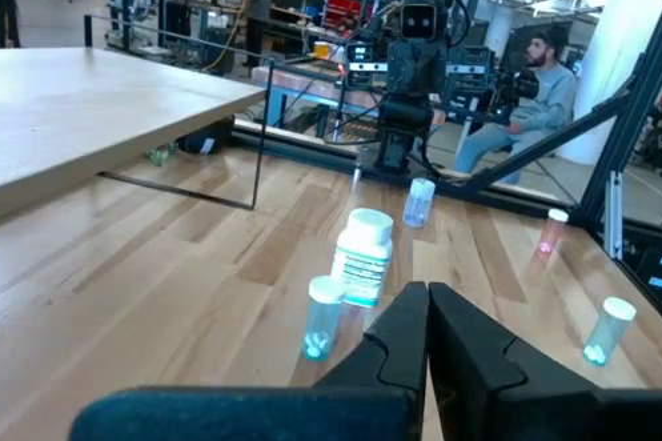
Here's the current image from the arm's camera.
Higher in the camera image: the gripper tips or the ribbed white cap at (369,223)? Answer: the ribbed white cap at (369,223)
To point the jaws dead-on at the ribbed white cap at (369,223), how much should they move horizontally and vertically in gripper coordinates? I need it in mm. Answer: 32 mm left, 68 mm down
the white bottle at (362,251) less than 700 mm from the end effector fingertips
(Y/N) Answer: Y
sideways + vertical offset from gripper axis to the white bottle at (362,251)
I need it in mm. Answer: 38 mm left, 91 mm down
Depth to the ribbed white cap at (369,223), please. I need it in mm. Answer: 375 mm
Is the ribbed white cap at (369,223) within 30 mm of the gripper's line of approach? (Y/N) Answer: N
